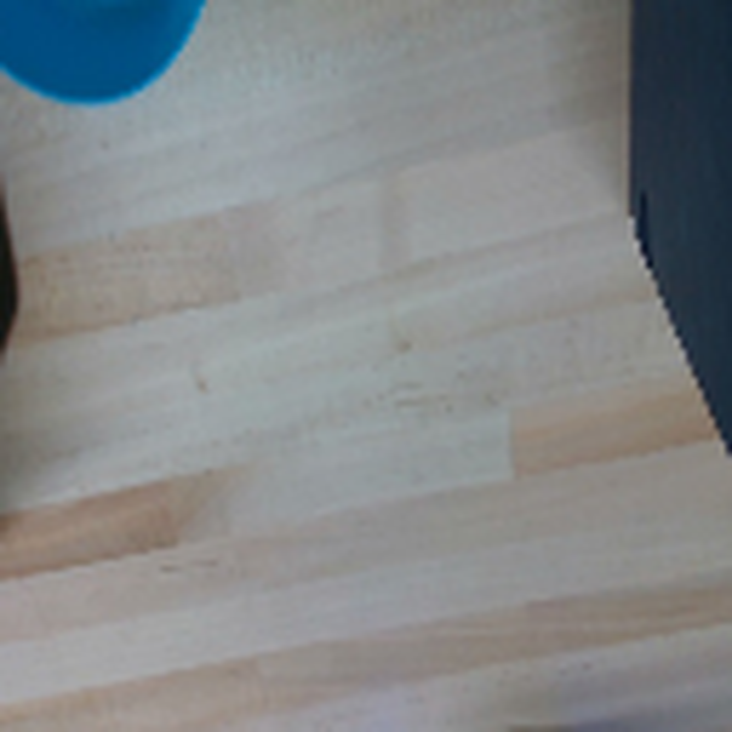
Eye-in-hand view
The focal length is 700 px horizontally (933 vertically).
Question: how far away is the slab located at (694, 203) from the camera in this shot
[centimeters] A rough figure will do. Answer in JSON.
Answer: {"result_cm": 24}

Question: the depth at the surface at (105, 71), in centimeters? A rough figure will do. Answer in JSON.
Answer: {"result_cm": 27}

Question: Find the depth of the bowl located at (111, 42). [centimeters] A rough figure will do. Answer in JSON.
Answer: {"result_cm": 28}

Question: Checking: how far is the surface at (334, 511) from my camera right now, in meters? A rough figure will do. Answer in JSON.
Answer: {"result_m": 0.40}

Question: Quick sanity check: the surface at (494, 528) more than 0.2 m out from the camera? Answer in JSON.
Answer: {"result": true}

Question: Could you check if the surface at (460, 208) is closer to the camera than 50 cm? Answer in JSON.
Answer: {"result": true}

